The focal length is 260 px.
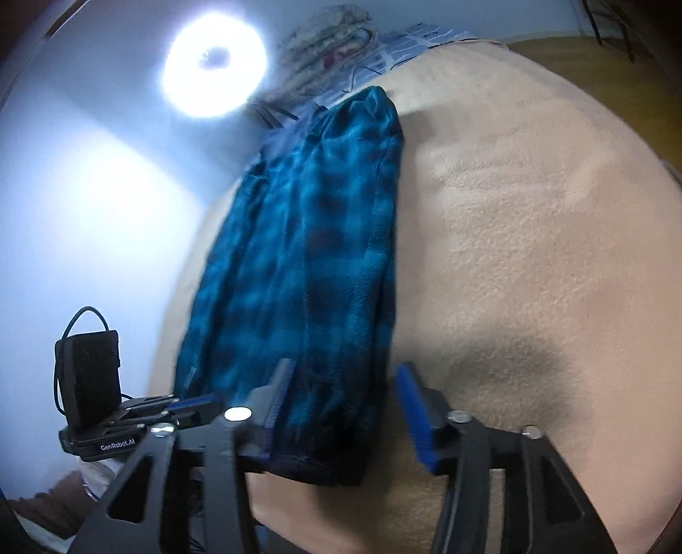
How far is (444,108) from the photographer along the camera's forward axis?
0.252 m

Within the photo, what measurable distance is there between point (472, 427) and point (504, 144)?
241mm

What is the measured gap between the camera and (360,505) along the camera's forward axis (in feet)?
0.426

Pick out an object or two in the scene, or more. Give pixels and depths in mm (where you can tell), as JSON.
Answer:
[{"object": "bright ring light", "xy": [212, 64]}, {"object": "garment", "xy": [307, 264], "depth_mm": 224}, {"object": "folded patterned blanket", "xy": [328, 38]}]

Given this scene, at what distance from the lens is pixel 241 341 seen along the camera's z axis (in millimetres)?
273

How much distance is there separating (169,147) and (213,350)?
0.855 meters

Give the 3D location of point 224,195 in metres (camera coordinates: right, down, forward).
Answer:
(-0.366, -0.307, 0.735)

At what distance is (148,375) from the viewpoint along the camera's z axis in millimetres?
546

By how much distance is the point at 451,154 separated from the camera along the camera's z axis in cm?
21.6

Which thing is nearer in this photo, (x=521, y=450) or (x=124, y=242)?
(x=521, y=450)

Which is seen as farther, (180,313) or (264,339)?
(180,313)

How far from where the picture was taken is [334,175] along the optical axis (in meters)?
0.279

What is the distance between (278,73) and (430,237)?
120.0cm

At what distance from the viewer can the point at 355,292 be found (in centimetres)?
19.4

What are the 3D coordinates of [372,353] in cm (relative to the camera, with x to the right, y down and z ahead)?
(2.1, 4.0, 16.8)

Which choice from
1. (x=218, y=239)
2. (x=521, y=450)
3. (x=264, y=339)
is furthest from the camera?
(x=218, y=239)

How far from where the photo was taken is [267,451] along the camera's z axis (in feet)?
0.216

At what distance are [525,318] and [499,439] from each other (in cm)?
8.7
